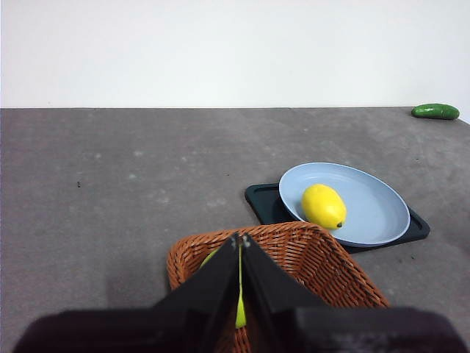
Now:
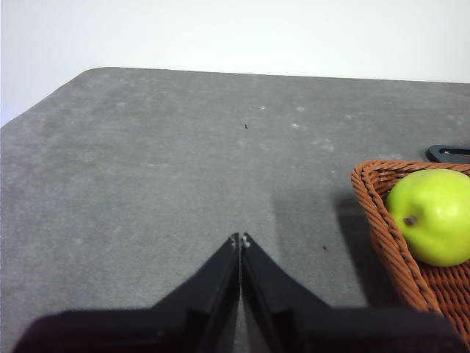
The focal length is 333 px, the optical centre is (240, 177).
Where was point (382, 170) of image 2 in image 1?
[195, 246]
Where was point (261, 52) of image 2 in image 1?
[93, 87]
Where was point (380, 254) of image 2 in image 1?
hidden
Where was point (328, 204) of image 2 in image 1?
[159, 271]
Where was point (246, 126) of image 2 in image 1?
[79, 185]
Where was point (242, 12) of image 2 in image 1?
[65, 48]
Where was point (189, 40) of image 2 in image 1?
[4, 77]
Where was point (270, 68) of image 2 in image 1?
[106, 102]
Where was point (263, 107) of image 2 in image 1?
[98, 155]
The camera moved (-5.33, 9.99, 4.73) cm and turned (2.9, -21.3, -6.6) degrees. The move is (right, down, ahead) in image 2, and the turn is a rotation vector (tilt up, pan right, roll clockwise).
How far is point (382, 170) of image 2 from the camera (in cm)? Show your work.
In image 1: (195, 246)
Lens distortion: small
With the camera's turn undone = (195, 246) rotated by (-2.9, 21.3, 6.6) degrees = (312, 267)
Shift in y = 267 − 170 = 97 px
Pixels from centre = 267 − 177 = 90 px
Depth = (focal length × move down − pixels from centre × move ahead) / shift = (333 × 9.99 − 90 × 4.73) / 97 = (3326.67 − 425.7) / 97 = 2900.97 / 97 = 29.9 cm
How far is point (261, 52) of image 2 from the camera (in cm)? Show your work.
In image 1: (93, 87)
Lens distortion: small
With the camera's turn undone = (93, 87) rotated by (-2.9, 21.3, 6.6) degrees = (235, 103)
Shift in y = 103 − 52 = 51 px
Pixels from centre = 103 − 177 = -74 px
Depth = (focal length × move down − pixels from centre × move ahead) / shift = (333 × 9.99 − (-74) × 4.73) / 51 = (3326.67 − (-350.02)) / 51 = 3676.69 / 51 = 72.1 cm
